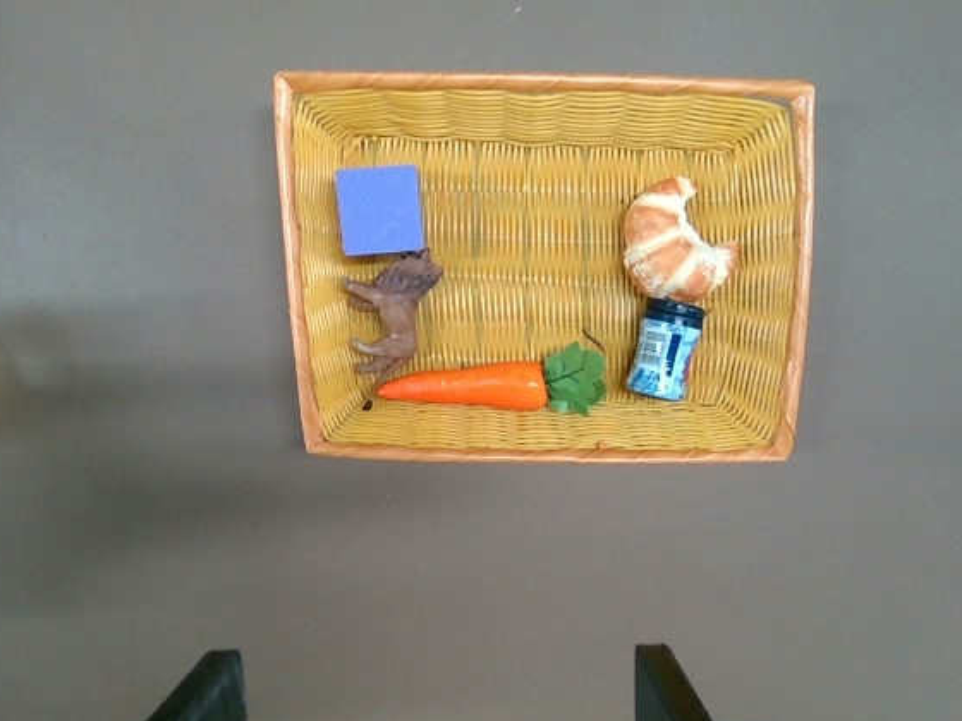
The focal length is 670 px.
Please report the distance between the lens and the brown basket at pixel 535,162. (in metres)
0.540 m.
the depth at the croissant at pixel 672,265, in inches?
20.3 in.
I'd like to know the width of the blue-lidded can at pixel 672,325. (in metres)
0.042 m.
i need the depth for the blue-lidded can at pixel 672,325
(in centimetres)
52.8 cm.
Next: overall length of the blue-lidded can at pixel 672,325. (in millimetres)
78 mm.
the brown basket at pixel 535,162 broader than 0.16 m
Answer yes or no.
Yes.
